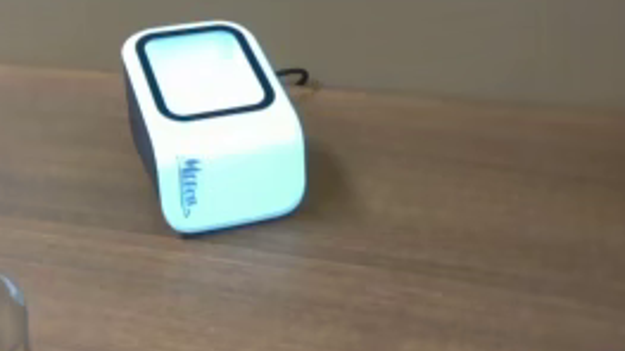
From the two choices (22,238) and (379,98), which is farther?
(379,98)

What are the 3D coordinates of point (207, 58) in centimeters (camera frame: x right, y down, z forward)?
(-6.7, -7.4, 47.9)

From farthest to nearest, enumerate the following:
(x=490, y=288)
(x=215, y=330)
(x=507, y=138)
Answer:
(x=507, y=138), (x=490, y=288), (x=215, y=330)

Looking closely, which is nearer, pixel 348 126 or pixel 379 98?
pixel 348 126

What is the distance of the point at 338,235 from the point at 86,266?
0.478 ft

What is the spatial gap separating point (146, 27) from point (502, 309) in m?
0.38

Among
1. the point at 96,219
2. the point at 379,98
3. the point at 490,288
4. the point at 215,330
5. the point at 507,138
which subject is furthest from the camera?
the point at 379,98

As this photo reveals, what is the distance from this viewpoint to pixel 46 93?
2.031 ft

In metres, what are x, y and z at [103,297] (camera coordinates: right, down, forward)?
(-0.110, 0.064, 0.397)

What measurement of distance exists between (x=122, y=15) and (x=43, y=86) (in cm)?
9.0

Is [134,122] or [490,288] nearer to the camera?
[490,288]

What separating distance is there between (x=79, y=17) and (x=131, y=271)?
12.23 inches

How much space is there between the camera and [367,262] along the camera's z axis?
437mm

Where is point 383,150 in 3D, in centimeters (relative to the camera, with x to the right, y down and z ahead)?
(4.7, -1.8, 55.2)

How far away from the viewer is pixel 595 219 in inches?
19.18

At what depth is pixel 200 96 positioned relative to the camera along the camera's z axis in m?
0.46

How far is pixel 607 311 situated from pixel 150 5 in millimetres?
412

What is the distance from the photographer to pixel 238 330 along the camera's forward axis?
1.253 feet

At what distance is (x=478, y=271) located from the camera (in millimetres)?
436

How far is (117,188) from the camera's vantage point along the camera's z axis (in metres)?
0.49

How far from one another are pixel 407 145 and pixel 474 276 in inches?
5.91

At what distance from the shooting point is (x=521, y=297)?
418 mm

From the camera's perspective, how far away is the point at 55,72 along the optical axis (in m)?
0.65
